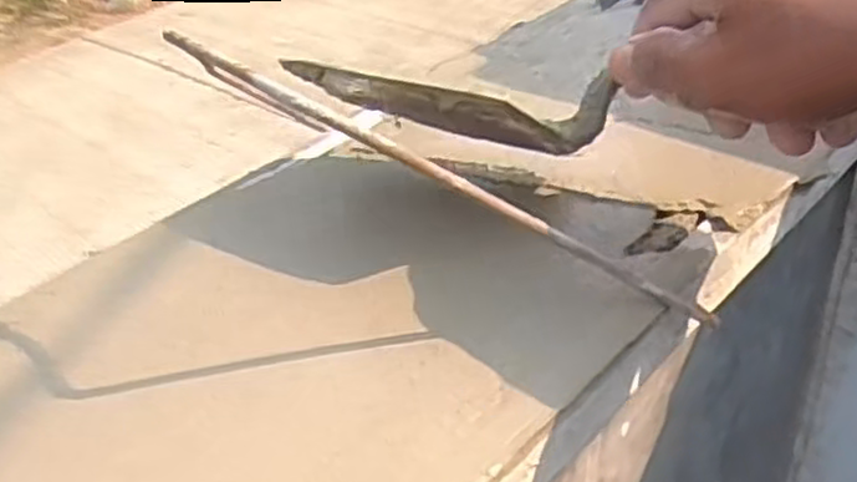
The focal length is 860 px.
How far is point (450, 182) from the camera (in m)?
0.306
